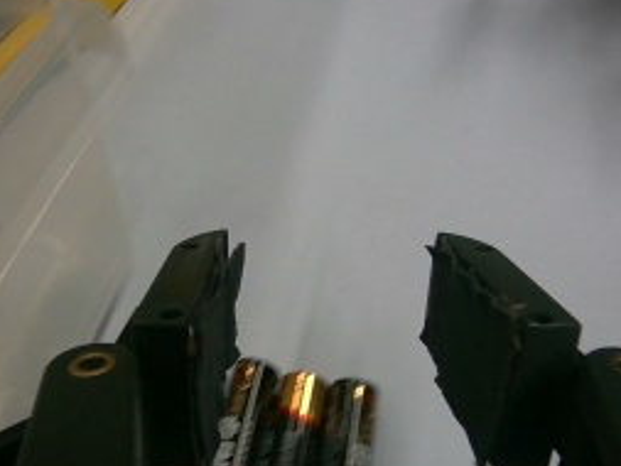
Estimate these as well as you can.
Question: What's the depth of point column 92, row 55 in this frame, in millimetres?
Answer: 264 mm

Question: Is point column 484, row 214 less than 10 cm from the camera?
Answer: No

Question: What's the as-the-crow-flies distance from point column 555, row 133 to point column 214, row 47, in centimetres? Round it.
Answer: 17 cm

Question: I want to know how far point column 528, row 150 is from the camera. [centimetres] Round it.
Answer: 23 cm

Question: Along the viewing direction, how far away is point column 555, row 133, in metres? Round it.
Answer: 0.24 m

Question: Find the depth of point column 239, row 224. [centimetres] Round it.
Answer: 20 cm

